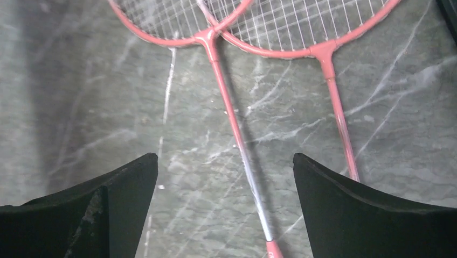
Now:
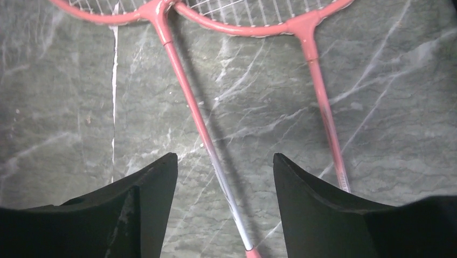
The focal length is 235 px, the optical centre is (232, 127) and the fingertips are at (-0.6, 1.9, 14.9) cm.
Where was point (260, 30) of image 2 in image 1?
[288, 54]
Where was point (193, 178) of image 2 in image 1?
[224, 174]
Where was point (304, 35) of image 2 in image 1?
[324, 58]
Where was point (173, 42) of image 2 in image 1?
[218, 61]
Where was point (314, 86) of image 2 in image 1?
[332, 100]
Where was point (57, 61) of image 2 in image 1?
[126, 73]
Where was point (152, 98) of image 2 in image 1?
[196, 104]
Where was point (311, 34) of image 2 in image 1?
[329, 57]
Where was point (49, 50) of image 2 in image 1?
[122, 65]
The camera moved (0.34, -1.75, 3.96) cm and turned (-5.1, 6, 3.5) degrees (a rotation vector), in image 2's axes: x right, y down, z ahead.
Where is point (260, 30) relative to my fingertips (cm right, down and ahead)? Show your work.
In image 1: (288, 54)
Lens distortion: small
With the camera's turn undone = (288, 54) rotated by (5.1, -6, -3.5) degrees = (259, 29)
Shift in x = 259 - 260 = -1 px, too small to triangulate
Depth: about 16.3 cm
Right of the camera = (x - centre x) * depth / focal length = (260 - 232) * 16.3 / 235 = 1.9 cm
Down from the camera = (y - centre y) * depth / focal length = (30 - 127) * 16.3 / 235 = -6.7 cm
From the fingertips = (right, down, depth) - fingertips = (1.9, -6.7, 16.3) - (-0.6, 1.9, 14.9) = (2.5, -8.6, 1.4) cm
Between the fingers? no
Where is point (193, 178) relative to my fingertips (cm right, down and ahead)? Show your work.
In image 1: (224, 174)
Lens distortion: small
With the camera's turn undone = (224, 174) rotated by (5.1, -6, -3.5) degrees = (202, 154)
Shift in y = 154 - 178 = -24 px
Pixels from centre = 154 - 127 = 27 px
Depth = (focal length * move down - pixels from centre * move ahead) / shift = (235 * (-1.75) - 27 * 3.96) / (-24) = (-411.25 - 106.92) / (-24) = -518.17 / (-24) = 21.6 cm
Right of the camera = (x - centre x) * depth / focal length = (193 - 232) * 21.6 / 235 = -3.6 cm
Down from the camera = (y - centre y) * depth / focal length = (178 - 127) * 21.6 / 235 = 4.7 cm
From the fingertips = (right, down, depth) - fingertips = (-3.6, 4.7, 21.6) - (-0.6, 1.9, 14.9) = (-3.0, 2.8, 6.7) cm
Between the fingers? no
